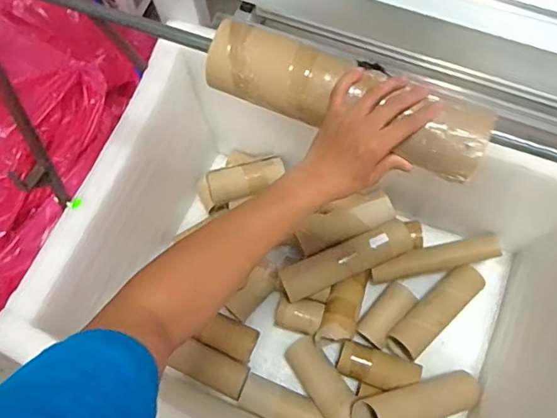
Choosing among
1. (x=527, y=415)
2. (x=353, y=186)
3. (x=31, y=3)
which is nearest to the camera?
(x=353, y=186)

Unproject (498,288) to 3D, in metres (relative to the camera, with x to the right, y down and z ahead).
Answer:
(0.547, 0.197, 1.224)

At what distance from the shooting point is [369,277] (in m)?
1.201

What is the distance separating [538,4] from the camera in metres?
0.925

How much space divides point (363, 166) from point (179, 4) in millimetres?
747

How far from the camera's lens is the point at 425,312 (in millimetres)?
1126

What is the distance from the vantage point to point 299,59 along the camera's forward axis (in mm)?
507

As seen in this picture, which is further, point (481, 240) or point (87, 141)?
point (87, 141)

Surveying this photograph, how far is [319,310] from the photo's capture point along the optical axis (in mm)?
1165

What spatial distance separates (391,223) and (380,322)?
9.35 inches

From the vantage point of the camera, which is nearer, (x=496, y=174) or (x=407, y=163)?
(x=407, y=163)

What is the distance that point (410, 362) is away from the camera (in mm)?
1118

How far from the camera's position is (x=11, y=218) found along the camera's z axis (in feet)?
4.080

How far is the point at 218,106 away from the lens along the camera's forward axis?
1.345 m

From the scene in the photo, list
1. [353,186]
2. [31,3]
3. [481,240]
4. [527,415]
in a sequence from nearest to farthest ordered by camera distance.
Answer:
1. [353,186]
2. [527,415]
3. [481,240]
4. [31,3]

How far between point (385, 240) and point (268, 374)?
1.426 ft

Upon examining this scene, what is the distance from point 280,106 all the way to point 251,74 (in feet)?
0.146

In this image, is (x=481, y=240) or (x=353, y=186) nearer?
(x=353, y=186)

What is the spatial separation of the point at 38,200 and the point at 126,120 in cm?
48.6

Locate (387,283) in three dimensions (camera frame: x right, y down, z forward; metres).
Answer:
(0.277, 0.190, 1.250)

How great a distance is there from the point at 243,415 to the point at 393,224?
22.08 inches

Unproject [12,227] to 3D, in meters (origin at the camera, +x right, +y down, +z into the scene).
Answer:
(-0.679, 0.047, 1.257)

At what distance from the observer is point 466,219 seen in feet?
4.127
